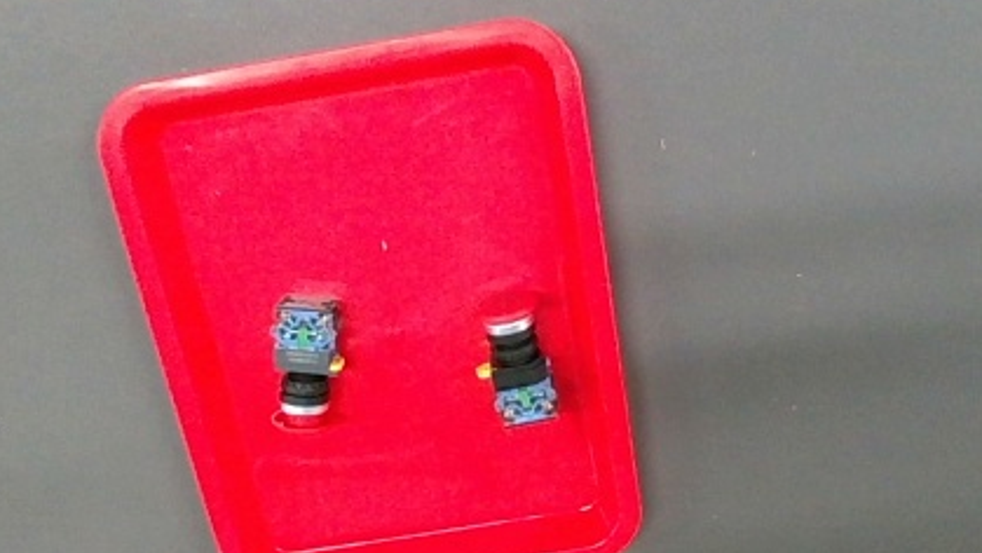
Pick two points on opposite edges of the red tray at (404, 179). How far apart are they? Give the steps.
Actual span ≈ 26.7 cm
Opposite edges: (162, 359), (608, 281)
Apparent span = √((608 - 162)² + (359 - 281)²) = 453 px
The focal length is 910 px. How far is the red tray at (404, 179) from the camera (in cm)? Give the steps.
Depth = focal length × actual span / apparent span = 910 × 26.7 / 453 = 53.6 cm
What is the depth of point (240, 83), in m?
0.494
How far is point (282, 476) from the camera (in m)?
0.585
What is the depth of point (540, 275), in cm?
54.7
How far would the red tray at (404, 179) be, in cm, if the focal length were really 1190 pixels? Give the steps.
Depth = focal length × actual span / apparent span = 1190 × 26.7 / 453 = 70.1 cm
